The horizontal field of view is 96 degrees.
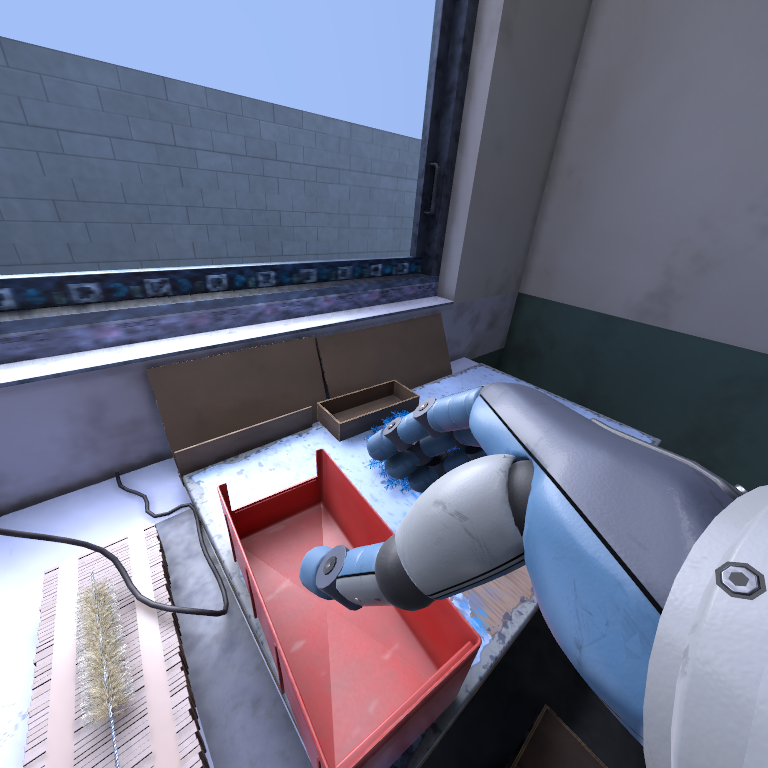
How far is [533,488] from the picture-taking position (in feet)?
0.228

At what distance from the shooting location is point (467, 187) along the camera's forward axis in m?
0.949

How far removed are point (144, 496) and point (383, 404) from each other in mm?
500

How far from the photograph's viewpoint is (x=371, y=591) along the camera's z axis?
93mm

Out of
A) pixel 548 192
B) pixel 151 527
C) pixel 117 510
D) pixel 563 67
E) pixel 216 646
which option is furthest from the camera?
pixel 548 192

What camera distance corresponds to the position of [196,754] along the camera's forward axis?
0.290 meters

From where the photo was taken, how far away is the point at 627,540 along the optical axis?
0.171 ft

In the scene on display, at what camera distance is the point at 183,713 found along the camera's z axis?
31.3 cm

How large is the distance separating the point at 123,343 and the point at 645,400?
4.598 feet

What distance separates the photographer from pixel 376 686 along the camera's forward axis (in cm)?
35.2

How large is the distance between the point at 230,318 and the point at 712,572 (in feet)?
2.588

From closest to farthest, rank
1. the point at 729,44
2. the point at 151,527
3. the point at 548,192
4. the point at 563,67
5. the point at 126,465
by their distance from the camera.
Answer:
the point at 151,527 < the point at 126,465 < the point at 729,44 < the point at 563,67 < the point at 548,192

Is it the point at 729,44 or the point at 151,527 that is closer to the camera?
the point at 151,527

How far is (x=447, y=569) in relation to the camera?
0.078 meters

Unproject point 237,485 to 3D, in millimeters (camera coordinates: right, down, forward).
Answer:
(-249, 172, 582)

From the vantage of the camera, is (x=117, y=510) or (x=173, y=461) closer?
(x=117, y=510)

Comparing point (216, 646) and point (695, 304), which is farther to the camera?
point (695, 304)

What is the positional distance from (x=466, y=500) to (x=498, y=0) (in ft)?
3.804

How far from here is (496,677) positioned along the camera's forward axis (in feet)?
3.347

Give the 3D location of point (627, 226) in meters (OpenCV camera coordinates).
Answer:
(0.727, -0.470, 1.024)

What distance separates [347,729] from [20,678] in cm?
35.3

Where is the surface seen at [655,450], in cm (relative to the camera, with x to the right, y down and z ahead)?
(5.5, 1.3, 7.0)

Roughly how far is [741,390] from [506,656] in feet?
3.370
